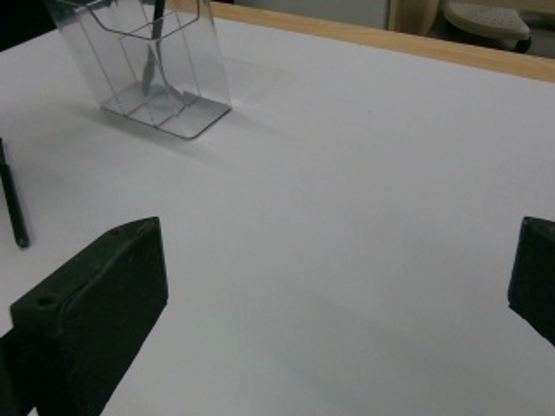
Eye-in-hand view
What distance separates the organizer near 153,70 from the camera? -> about 0.281 m
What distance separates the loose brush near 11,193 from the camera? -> about 0.290 m
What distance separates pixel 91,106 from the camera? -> about 0.379 m
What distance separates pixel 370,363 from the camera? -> about 0.179 m
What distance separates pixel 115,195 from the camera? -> about 0.285 m
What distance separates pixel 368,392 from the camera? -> about 0.170 m
